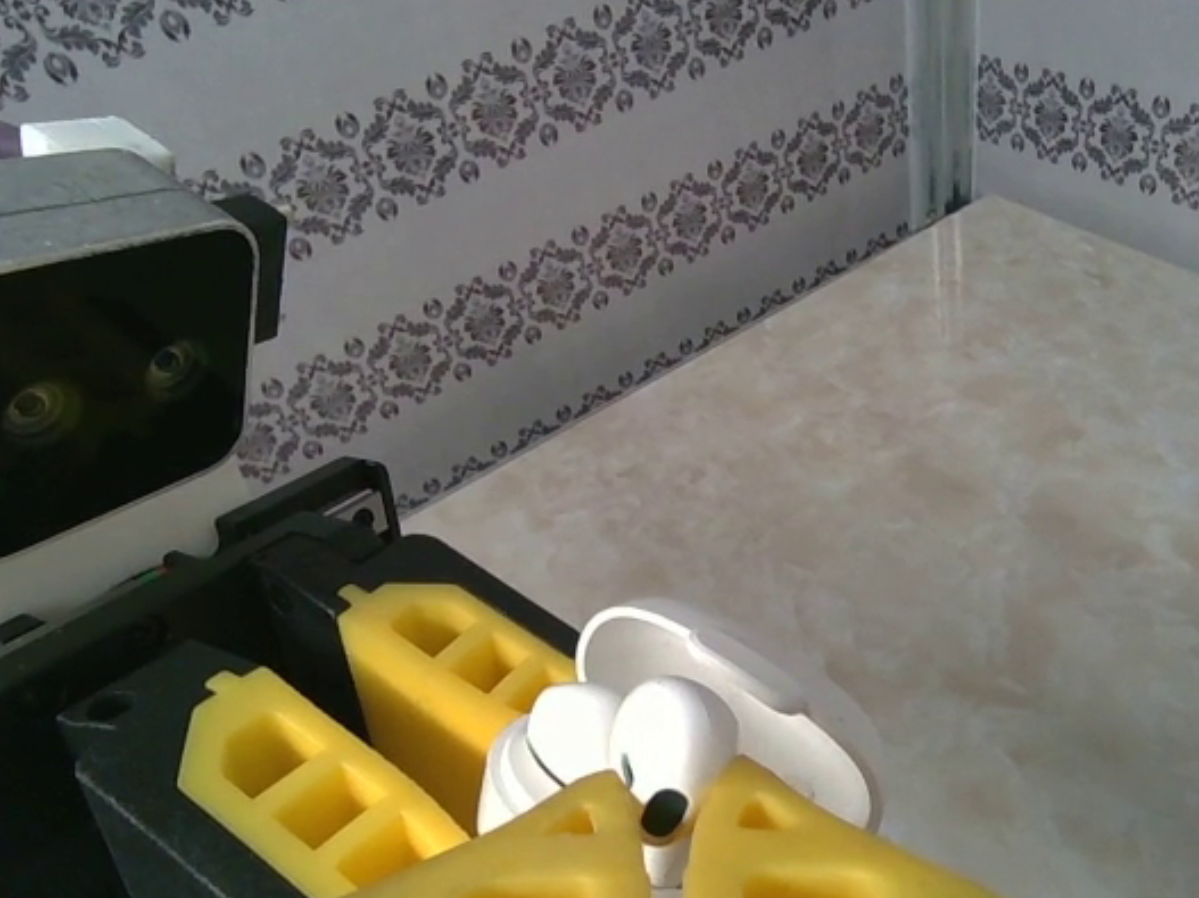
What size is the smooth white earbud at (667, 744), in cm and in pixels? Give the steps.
True size ≈ 1.2 cm
Edge pixels: (633, 793), (706, 689)
Size in the image = sqrt((706 - 633)^2 + (793 - 689)^2) = 127 px
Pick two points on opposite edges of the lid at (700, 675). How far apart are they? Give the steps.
True size ≈ 4.0 cm
Edge pixels: (592, 618), (869, 765)
Size in the image = sqrt((869 - 592)^2 + (765 - 618)^2) = 314 px
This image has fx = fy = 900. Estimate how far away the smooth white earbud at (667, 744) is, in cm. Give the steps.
Depth = focal length * true size / size in the image = 900 * 1.2 / 127 = 8.5 cm
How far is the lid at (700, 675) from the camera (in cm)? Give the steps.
Depth = focal length * true size / size in the image = 900 * 4.0 / 314 = 11.5 cm
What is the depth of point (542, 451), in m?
0.643
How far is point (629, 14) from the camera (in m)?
0.590
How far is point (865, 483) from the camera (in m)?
0.550
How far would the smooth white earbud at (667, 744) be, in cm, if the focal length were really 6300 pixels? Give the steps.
Depth = focal length * true size / size in the image = 6300 * 1.2 / 127 = 59.5 cm
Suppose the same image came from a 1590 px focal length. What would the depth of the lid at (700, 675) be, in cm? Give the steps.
Depth = focal length * true size / size in the image = 1590 * 4.0 / 314 = 20.3 cm
